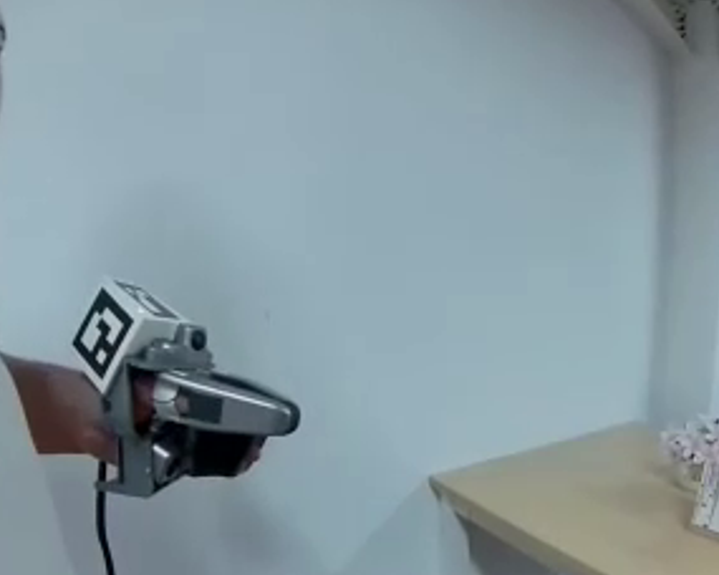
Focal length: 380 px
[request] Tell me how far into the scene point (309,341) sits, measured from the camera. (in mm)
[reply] 800
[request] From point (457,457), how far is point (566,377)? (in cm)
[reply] 45.2
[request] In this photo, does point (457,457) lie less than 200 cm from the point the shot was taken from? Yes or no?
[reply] Yes
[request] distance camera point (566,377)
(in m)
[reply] 1.026
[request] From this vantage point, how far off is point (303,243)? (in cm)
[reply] 81.7
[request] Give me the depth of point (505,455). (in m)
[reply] 0.924
